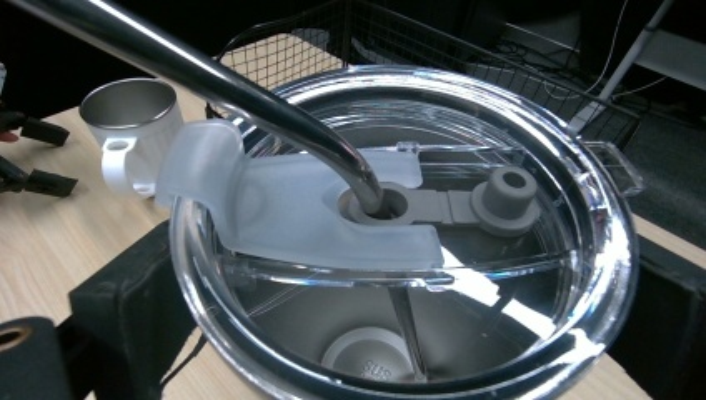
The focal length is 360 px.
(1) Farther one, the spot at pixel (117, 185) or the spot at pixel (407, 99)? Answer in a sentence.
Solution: I'd go with the spot at pixel (117, 185).
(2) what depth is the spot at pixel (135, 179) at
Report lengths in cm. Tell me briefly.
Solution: Estimated at 36.7 centimeters.
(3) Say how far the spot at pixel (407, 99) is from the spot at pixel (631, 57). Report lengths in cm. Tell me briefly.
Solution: Roughly 196.5 centimeters in a straight line.
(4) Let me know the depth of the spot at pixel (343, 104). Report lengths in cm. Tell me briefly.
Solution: 11.1 centimeters.
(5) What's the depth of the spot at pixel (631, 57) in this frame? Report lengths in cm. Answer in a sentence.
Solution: I'd say 155.7 centimeters.
